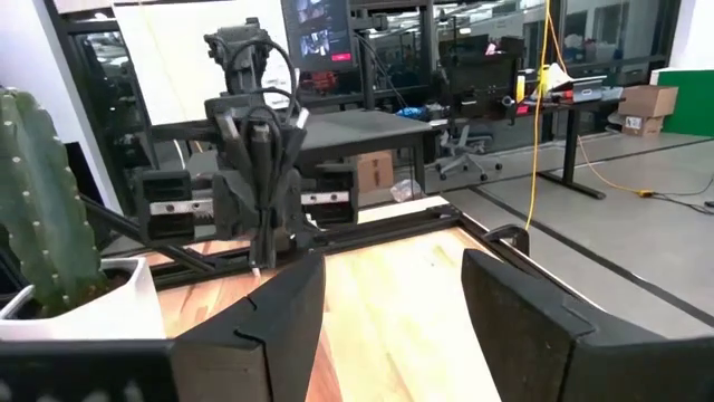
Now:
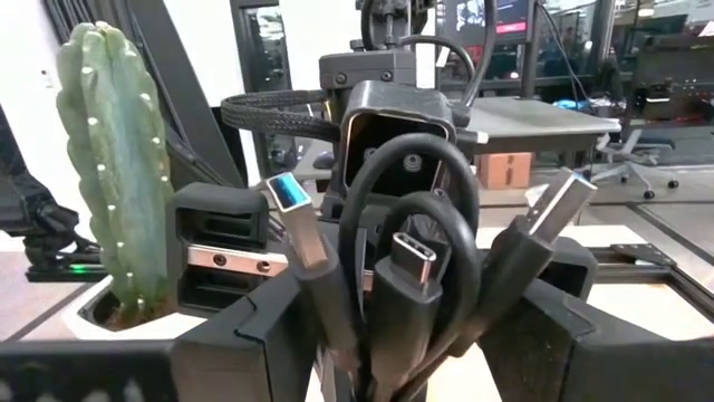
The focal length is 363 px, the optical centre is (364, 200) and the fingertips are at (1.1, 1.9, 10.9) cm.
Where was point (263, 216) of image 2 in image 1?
[188, 178]
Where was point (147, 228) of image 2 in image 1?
[63, 239]
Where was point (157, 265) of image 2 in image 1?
[74, 266]
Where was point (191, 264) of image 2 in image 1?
[153, 214]
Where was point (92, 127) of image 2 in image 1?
[16, 164]
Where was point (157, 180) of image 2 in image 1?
[71, 199]
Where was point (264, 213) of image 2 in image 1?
[189, 177]
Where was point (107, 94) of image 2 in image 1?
[24, 138]
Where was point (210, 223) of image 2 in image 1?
[158, 189]
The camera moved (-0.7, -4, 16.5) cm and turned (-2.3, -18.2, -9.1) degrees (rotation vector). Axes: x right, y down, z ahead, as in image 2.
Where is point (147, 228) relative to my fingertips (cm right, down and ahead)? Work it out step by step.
In image 1: (63, 239)
Lens distortion: small
With the camera's turn undone = (63, 239) rotated by (2.3, 18.2, 9.1) degrees = (220, 187)
Disparity in x = 220 − 147 = 73 px
Pixels from centre = 220 − 364 = -144 px
Depth = (focal length × move right − pixels from centre × move ahead) ÷ disparity = (363 × (-0.7) − (-144) × 16.5) ÷ 73 = (-254.1 − (-2376)) ÷ 73 = 2121.9 ÷ 73 = 29.1 cm
Right of the camera ≈ -17.5 cm
Down from the camera ≈ 2.3 cm
Offset = (right, down, depth) − fingertips = (-17.5, 2.3, 29.1) − (1.1, 1.9, 10.9) = (-18.6, 0.4, 18.2) cm
Between the fingers? no
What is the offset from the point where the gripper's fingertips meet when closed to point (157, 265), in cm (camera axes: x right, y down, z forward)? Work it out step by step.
In image 1: (74, 266)
Lens distortion: small
With the camera's turn undone = (74, 266) rotated by (2.3, 18.2, 9.1) degrees = (225, 211)
Disparity in x = 225 − 157 = 68 px
Pixels from centre = 225 − 364 = -139 px
Depth = (focal length × move right − pixels from centre × move ahead) ÷ disparity = (363 × (-0.7) − (-139) × 16.5) ÷ 68 = (-254.1 − (-2293.5)) ÷ 68 = 2039.4 ÷ 68 = 30.0 cm
Right of the camera ≈ -17.3 cm
Down from the camera ≈ 5.4 cm
Offset = (right, down, depth) − fingertips = (-17.3, 5.4, 30.0) − (1.1, 1.9, 10.9) = (-18.4, 3.5, 19.1) cm
Between the fingers? no
